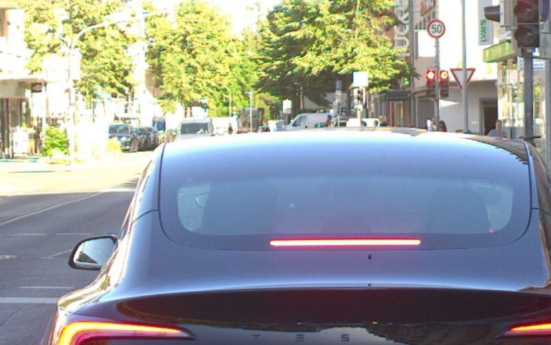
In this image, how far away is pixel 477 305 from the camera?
18.8 feet

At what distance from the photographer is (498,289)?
5.82m

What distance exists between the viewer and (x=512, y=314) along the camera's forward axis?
18.8 ft

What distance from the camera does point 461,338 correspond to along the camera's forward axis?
18.8 feet

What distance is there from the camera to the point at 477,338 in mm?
5757
